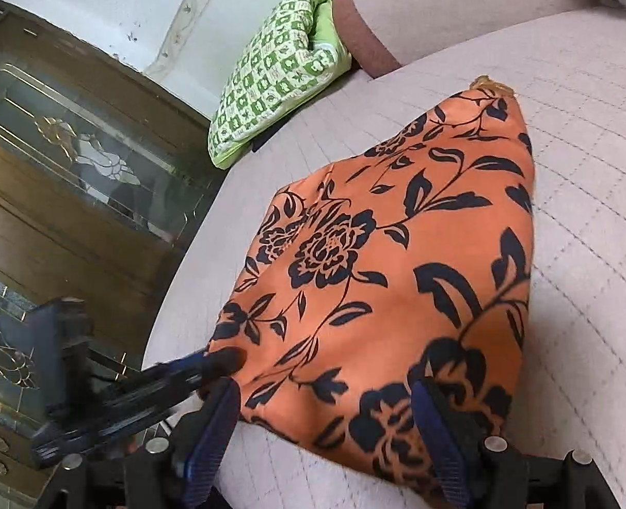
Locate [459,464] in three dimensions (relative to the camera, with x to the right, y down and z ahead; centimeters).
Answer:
(3.8, 5.3, 6.2)

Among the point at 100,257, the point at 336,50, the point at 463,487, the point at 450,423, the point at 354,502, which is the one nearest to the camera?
the point at 463,487

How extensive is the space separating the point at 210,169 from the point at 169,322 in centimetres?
86.9

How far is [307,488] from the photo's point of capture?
189 millimetres

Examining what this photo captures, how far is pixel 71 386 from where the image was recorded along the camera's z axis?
0.161m

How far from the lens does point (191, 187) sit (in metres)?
1.312

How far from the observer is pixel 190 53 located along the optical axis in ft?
3.579

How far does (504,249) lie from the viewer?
0.153m

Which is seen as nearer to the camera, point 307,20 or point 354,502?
point 354,502

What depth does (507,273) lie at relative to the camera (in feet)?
0.480

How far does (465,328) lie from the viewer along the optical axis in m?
0.142

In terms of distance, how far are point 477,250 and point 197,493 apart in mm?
168

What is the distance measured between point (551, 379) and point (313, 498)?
7.04 inches

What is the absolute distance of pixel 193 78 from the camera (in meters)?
1.223

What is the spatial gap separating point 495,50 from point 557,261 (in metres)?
0.361

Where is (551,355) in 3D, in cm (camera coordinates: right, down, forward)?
(12.5, 4.9, 12.7)

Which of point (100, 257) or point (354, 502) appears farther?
point (100, 257)

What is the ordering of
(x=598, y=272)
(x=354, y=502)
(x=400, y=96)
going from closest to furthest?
1. (x=598, y=272)
2. (x=354, y=502)
3. (x=400, y=96)

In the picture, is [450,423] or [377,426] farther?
[377,426]

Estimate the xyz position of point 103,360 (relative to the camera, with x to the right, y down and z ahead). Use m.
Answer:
(-0.926, 0.431, 1.126)

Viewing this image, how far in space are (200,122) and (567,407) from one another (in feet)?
5.002

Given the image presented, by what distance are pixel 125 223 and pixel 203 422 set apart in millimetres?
1329

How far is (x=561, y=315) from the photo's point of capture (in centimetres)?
13.3
